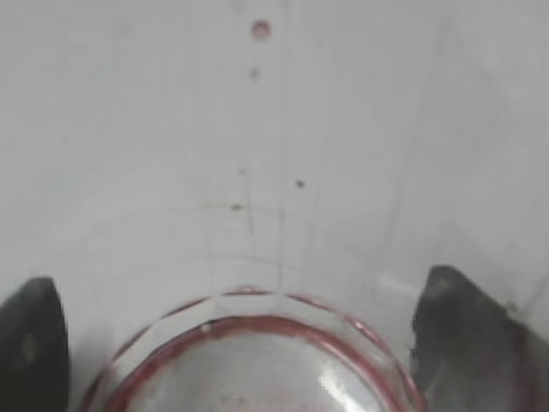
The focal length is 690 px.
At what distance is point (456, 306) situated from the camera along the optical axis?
0.358 ft

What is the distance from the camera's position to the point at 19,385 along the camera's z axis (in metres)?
0.096

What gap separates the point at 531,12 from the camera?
164 mm

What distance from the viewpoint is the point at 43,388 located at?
10.6cm

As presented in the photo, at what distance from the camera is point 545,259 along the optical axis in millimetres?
129

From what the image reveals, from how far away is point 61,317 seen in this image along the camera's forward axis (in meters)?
0.116
